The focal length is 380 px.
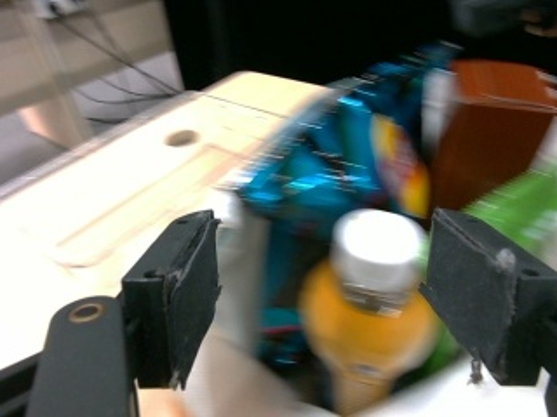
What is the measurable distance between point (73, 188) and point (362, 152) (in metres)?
0.411

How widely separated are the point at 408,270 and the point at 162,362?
107 mm

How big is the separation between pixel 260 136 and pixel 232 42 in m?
1.003

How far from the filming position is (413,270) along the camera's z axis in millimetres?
151

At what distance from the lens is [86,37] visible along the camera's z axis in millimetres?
1495

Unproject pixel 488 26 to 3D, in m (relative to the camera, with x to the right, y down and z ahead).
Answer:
(0.164, -0.142, 0.286)

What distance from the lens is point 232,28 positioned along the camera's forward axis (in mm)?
1377

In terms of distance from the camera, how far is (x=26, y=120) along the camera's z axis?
77.18 inches

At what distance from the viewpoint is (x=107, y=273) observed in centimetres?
36.6

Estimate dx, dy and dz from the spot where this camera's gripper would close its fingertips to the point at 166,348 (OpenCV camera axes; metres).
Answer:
(-0.035, 0.018, -0.043)

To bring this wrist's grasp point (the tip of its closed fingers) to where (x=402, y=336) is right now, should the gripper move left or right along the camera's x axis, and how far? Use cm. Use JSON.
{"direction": "right", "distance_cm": 4.0}

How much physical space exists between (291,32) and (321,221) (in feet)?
4.107

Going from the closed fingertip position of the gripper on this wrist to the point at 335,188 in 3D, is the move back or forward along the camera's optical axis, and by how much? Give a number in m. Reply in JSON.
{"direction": "forward", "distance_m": 0.072}

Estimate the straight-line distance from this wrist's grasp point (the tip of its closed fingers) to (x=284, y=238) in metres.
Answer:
0.086

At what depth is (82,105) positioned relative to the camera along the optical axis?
2.119m

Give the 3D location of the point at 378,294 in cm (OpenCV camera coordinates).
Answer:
(4.1, 3.5, 15.2)

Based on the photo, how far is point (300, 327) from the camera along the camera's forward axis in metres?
0.234

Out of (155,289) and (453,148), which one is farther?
(453,148)

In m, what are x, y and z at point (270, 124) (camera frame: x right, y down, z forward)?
(-0.011, -0.128, 0.577)

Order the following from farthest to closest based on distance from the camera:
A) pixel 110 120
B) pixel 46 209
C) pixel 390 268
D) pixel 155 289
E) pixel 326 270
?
pixel 110 120 → pixel 46 209 → pixel 326 270 → pixel 390 268 → pixel 155 289

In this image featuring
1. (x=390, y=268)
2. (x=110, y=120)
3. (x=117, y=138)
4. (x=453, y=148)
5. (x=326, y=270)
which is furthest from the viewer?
(x=110, y=120)

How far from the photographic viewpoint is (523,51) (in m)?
0.819

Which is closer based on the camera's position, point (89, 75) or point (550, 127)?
point (550, 127)

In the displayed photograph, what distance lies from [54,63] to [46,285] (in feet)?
4.615

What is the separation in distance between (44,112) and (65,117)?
19.6cm

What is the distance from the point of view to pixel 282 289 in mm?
219

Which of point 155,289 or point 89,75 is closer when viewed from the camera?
point 155,289
